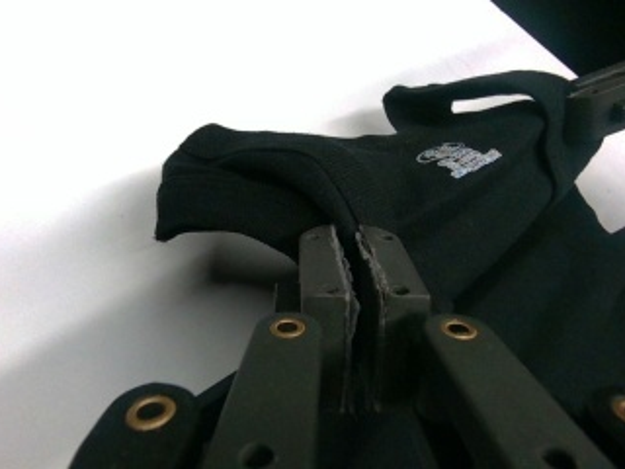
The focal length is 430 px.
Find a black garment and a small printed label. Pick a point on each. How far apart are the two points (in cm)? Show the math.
Black garment: pixel (520, 264), depth ≈ 24.6 cm
Small printed label: pixel (458, 157), depth ≈ 19.0 cm
Difference in the image plane ≈ 7.7 cm
Depth difference = 24.6 − 19.0 = 5.6 cm
Straight-line distance = √(difference in the image plane² + depth difference²) = √(7.7² + 5.6²) = 9.5 cm
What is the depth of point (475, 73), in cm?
37.2
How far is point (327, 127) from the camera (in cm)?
25.9
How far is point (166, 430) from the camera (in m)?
0.053
